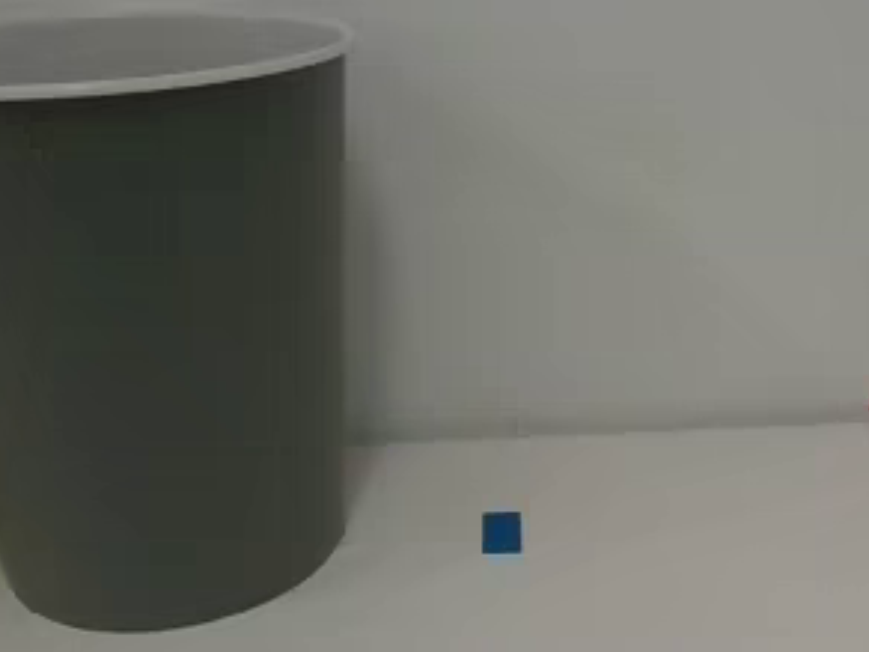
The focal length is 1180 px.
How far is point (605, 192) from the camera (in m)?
0.606
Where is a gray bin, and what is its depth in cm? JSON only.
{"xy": [123, 305], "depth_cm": 41.5}
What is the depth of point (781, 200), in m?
0.617
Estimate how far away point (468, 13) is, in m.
0.558
